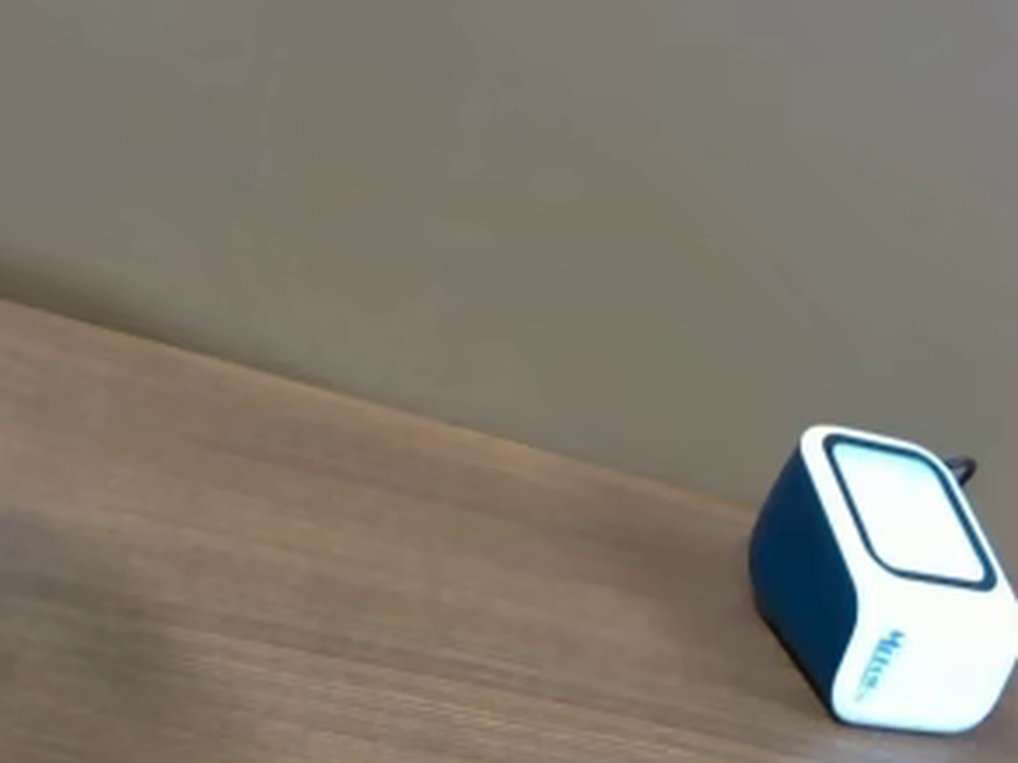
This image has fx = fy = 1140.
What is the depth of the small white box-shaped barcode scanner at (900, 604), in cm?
49.2
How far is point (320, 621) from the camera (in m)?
0.432
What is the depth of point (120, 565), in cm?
42.4
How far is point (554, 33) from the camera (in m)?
0.530
